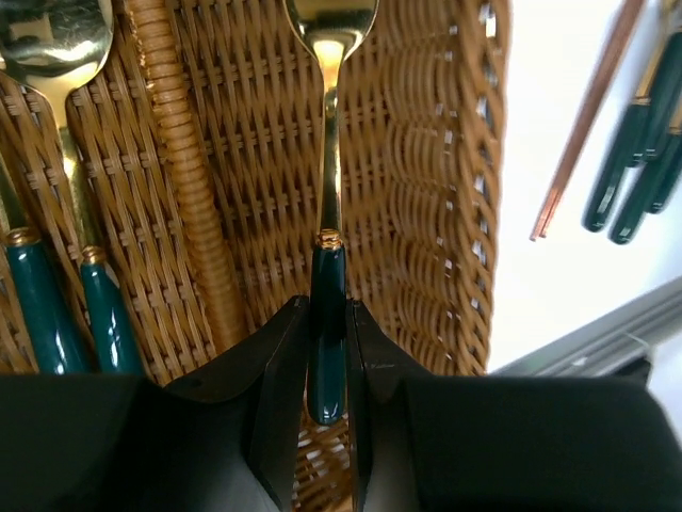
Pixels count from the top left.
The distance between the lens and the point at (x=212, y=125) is 15.1 centimetres.
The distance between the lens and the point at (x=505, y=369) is 31.1 centimetres.
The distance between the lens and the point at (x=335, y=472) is 19.9 centimetres.
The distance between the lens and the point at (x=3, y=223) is 13.2 centimetres.
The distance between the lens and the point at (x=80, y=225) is 14.2 centimetres.
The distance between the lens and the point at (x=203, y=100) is 14.7 centimetres.
